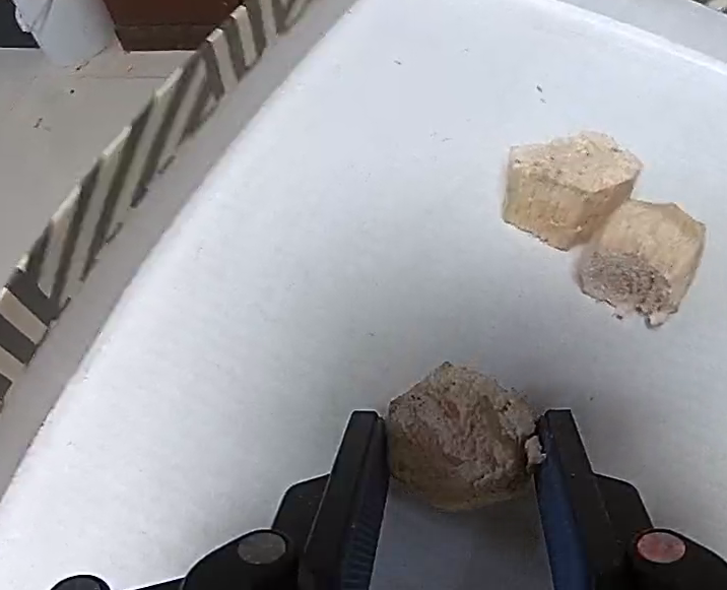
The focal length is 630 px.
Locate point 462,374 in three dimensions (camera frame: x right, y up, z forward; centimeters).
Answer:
(1.9, -1.5, 12.0)

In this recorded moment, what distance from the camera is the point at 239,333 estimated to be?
0.15 meters

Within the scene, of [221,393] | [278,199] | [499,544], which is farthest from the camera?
[278,199]

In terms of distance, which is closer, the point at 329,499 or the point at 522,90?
the point at 329,499

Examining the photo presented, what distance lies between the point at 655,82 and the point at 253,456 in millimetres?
161

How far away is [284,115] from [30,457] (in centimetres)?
11.6

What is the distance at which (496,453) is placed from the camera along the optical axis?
0.357 feet

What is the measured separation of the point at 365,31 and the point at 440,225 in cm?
8.0

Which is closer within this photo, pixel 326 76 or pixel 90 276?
pixel 90 276

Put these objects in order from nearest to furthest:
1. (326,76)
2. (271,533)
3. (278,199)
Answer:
(271,533), (278,199), (326,76)

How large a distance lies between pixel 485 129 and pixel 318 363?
8.1 centimetres

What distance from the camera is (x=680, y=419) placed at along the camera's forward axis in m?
0.13

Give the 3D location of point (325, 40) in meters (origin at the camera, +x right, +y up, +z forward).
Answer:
(-0.014, 0.081, 0.189)

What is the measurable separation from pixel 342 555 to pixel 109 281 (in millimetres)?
95

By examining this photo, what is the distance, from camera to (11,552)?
0.405ft

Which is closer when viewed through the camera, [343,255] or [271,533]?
[271,533]

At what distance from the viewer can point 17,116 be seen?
57.34 inches

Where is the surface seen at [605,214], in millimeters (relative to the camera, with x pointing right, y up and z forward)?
(58, 19, 142)

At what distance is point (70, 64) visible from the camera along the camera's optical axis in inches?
59.99

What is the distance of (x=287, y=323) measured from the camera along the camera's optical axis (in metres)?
0.15

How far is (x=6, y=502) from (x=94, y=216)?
0.07 metres

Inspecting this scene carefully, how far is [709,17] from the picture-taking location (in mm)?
166

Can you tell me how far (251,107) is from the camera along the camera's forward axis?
171mm
